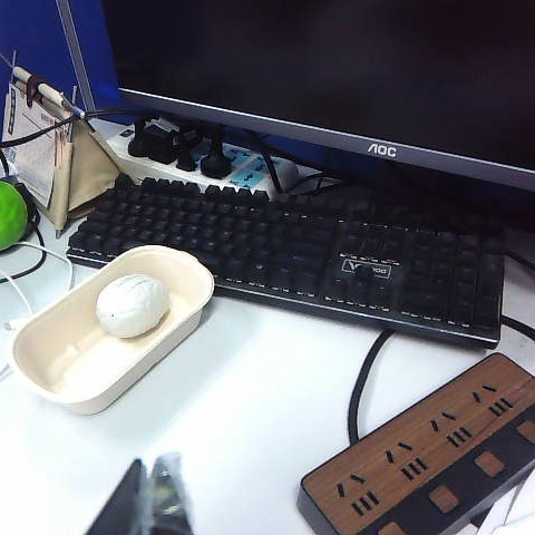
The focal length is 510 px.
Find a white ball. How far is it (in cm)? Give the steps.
Position in the image: (133, 303)
Edges: (99, 321), (165, 288)
Size in the image = √((165 − 99)² + (321 − 288)²) = 74 px
Actual size ≈ 6.8 cm
Depth = focal length × actual size ÷ size in the image = 510 × 6.8 ÷ 74 = 46.9 cm
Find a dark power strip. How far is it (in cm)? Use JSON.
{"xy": [437, 465], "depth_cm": 32.9}
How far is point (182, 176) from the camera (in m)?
0.642
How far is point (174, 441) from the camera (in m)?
0.401
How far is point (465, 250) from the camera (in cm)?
45.3
